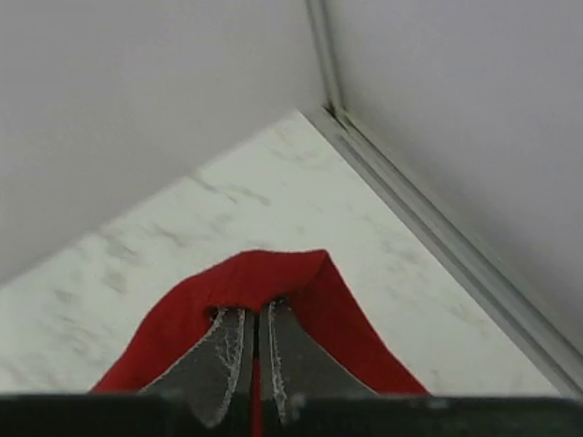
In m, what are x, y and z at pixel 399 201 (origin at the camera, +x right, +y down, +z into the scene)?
(0.144, -0.023, 0.731)

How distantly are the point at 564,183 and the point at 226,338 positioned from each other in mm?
462

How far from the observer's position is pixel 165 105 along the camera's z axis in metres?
0.728

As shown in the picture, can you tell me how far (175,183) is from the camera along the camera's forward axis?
826mm

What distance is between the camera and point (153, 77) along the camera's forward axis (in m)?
0.691

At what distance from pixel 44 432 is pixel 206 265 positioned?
70.4 cm

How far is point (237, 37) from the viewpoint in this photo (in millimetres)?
713

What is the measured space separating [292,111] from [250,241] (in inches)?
9.35

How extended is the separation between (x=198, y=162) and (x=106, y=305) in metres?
0.255

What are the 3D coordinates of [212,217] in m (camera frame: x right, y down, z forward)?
(-0.114, -0.001, 0.772)

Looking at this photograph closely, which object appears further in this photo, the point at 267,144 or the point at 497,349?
the point at 267,144

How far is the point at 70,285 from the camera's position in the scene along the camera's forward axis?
2.485 ft

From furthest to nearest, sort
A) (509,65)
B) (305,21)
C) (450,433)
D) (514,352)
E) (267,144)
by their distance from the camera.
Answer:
1. (267,144)
2. (305,21)
3. (514,352)
4. (509,65)
5. (450,433)

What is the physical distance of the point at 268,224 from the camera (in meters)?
0.744

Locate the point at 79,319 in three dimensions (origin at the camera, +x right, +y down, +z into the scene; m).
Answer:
(-0.292, 0.139, 0.722)

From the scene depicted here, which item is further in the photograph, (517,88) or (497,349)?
(497,349)

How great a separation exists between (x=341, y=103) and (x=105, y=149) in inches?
14.54

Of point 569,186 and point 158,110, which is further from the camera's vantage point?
point 158,110

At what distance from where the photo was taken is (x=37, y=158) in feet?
2.238

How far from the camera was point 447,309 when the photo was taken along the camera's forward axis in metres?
0.624

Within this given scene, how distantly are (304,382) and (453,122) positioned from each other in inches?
22.17

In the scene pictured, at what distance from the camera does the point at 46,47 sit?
23.44 inches

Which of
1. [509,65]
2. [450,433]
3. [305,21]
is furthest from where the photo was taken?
[305,21]
